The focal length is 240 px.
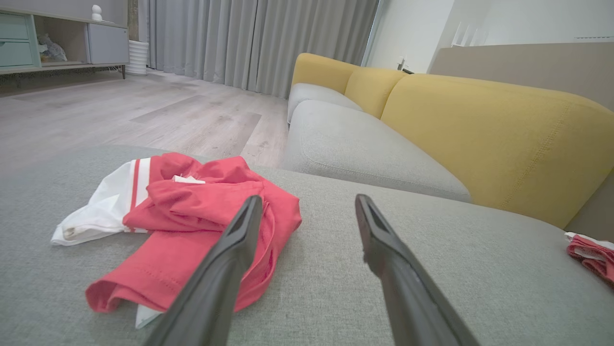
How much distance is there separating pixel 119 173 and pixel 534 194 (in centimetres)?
94.5

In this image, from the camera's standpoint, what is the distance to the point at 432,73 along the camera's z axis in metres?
1.652

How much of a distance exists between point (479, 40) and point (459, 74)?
0.446m

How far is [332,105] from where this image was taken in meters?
1.387

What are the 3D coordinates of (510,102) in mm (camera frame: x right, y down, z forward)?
(645, -261, 723)

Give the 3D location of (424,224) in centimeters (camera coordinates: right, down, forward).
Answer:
(17.4, 6.0, 34.9)

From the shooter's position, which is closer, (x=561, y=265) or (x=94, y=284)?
(x=94, y=284)

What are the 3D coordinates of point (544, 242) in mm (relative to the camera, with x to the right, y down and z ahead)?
(433, 107, 412)

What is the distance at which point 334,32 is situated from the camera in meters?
3.160

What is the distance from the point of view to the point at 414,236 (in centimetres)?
31.2

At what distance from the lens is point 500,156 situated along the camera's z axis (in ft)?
2.327

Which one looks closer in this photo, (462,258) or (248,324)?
(248,324)

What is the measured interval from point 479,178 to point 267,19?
3.300 m

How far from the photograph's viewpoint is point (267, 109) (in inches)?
100.35

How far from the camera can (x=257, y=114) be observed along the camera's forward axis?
2.282 m

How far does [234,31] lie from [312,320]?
3.700 metres

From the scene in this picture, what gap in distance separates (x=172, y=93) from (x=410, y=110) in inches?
83.41

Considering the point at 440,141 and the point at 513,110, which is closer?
the point at 513,110

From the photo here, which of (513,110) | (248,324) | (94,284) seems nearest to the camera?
(94,284)

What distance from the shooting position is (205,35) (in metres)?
3.053

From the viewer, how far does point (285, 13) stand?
3.015 m

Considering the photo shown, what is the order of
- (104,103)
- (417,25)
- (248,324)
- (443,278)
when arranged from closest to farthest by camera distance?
(248,324)
(443,278)
(104,103)
(417,25)

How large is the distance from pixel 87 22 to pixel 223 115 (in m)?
1.235
